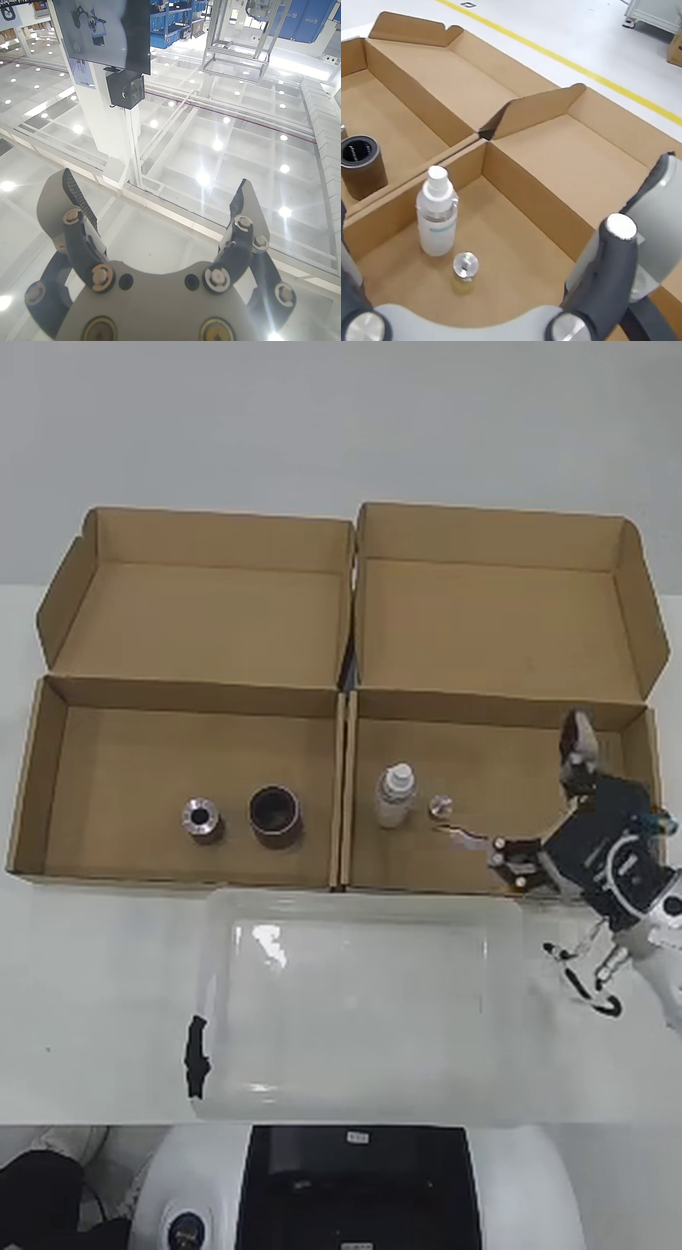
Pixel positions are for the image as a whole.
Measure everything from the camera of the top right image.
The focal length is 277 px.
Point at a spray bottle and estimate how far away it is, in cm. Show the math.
Location: (436, 220)
Edge pixels: (416, 211), (457, 211)
Size in pixels = 457 - 416 = 41 px
Real size: about 3.7 cm
Depth = focal length * real size / size in pixels = 277 * 3.7 / 41 = 25.0 cm
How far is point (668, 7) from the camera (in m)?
2.107
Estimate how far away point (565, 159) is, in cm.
36.5
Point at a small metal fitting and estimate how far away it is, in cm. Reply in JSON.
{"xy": [466, 265], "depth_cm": 26.2}
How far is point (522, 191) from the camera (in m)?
0.342
